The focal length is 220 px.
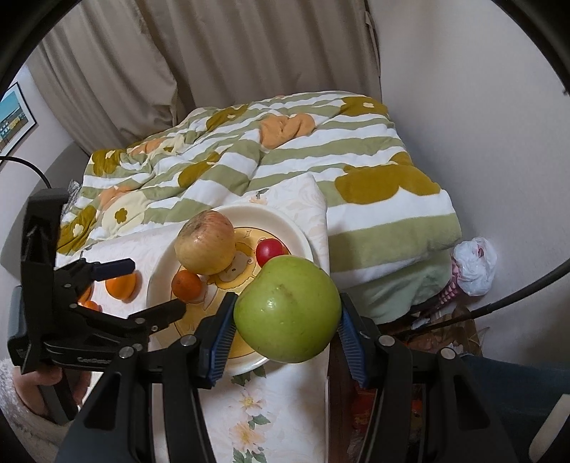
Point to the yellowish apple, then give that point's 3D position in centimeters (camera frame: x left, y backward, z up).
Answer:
[206, 241], at (7.8, -20.5, 0.2)

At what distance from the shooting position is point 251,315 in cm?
8.9

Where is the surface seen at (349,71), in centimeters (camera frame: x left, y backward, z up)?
(-36.6, -92.6, 99.1)

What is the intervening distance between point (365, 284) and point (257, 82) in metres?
1.219

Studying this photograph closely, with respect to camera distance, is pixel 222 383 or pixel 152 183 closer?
pixel 222 383

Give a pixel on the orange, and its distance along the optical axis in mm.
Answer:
(186, 284), 222 mm

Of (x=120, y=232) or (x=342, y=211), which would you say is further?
(x=120, y=232)

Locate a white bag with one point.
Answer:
(476, 261)

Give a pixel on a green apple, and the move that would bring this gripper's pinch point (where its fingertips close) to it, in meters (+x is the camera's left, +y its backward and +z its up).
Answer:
(288,309), offset (0.000, 0.044, 0.010)

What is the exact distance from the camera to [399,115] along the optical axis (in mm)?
797

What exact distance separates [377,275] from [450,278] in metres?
0.254

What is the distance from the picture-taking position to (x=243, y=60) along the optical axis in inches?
34.82

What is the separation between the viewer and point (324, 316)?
0.292 ft

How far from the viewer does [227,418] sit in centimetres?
16.4

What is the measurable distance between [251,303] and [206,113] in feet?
4.139

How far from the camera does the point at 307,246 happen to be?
0.698ft

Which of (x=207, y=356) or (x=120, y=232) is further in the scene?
(x=120, y=232)

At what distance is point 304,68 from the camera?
0.938 meters

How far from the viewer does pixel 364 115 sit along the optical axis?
2.281 feet

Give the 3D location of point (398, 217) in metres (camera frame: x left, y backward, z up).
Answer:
(-0.206, -0.360, 0.049)

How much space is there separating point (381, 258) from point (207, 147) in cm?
77.9

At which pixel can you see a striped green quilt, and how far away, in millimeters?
[285,150], 693 millimeters
